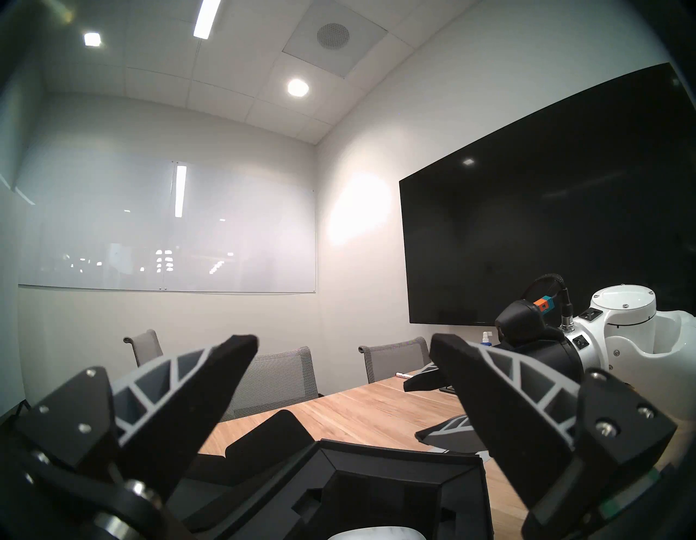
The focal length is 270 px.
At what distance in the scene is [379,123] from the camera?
2182 mm

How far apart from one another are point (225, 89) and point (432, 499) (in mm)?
2958

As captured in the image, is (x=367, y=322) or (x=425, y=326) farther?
(x=367, y=322)

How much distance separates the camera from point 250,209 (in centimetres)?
264.1

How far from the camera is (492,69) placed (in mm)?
1331

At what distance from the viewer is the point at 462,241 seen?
137.1 centimetres

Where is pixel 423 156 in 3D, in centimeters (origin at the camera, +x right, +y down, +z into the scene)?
(53.6, -76.3, 177.7)

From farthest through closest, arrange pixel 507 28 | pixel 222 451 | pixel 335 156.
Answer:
pixel 335 156 > pixel 507 28 > pixel 222 451

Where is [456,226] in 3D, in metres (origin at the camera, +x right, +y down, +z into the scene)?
(0.595, -0.222, 1.405)

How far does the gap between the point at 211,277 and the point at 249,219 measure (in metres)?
0.693

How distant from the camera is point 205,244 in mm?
2357

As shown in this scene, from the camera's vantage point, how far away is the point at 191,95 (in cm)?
220.3

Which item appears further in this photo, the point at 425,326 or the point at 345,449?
the point at 425,326

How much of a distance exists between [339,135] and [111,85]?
2272mm

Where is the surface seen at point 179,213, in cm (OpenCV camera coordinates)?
(-150.7, -48.7, 226.2)

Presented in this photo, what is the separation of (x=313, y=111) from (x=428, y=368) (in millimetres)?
2886

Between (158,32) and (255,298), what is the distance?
2361 millimetres

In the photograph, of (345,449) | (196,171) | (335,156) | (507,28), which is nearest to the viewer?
(345,449)

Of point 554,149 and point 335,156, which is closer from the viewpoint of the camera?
point 554,149

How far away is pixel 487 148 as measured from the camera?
4.128 ft

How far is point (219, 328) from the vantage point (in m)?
2.320

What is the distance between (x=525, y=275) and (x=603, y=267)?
32.0 centimetres

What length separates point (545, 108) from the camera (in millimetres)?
1010
